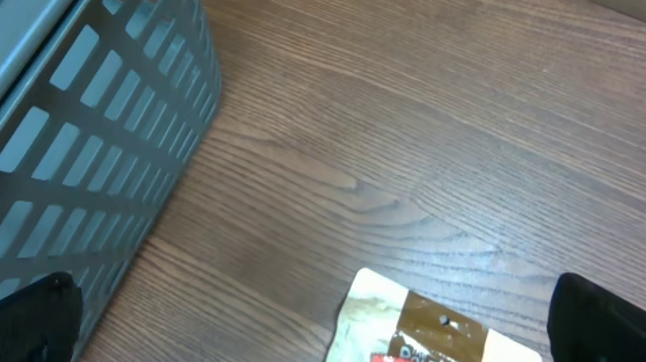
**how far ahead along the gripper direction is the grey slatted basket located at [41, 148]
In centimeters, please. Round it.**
9 centimeters in the pointing direction.

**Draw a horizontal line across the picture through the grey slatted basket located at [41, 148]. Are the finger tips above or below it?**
In the picture, the finger tips are below the grey slatted basket located at [41, 148].

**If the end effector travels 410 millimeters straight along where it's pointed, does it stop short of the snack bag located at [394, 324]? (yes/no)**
no

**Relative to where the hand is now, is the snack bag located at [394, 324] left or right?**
Confirmed: right.

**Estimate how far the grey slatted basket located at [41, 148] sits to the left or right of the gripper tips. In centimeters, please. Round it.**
It comes to 11 centimeters left.

